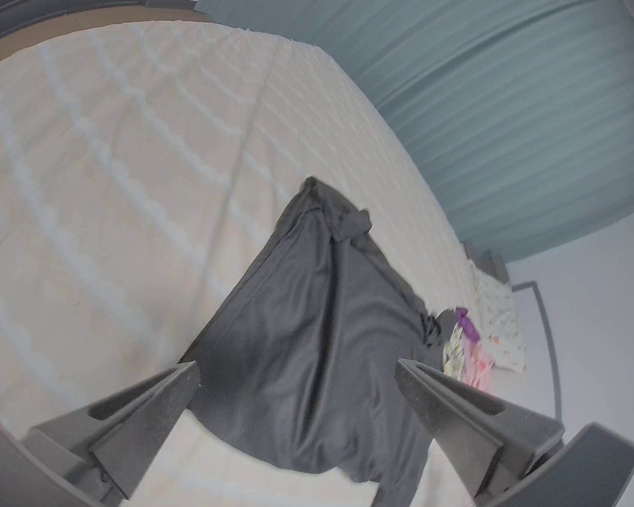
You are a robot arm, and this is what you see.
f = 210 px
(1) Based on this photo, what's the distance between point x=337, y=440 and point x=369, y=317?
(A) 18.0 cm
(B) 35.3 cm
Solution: A
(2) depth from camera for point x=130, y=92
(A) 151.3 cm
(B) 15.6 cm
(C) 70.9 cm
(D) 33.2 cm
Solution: B
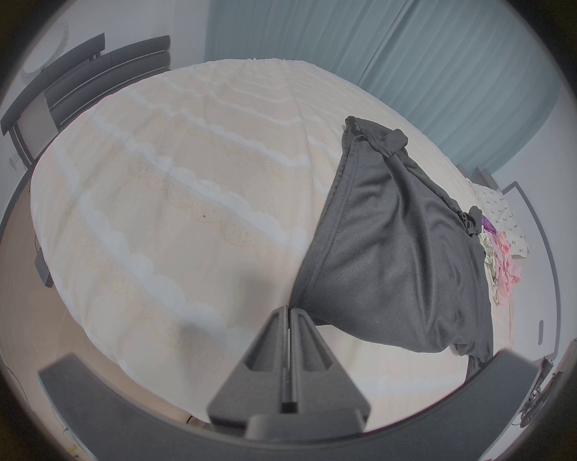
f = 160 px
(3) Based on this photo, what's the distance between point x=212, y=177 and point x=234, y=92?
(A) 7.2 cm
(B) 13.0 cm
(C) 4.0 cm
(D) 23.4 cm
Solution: D
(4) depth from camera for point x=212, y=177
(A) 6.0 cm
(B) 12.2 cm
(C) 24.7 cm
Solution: B
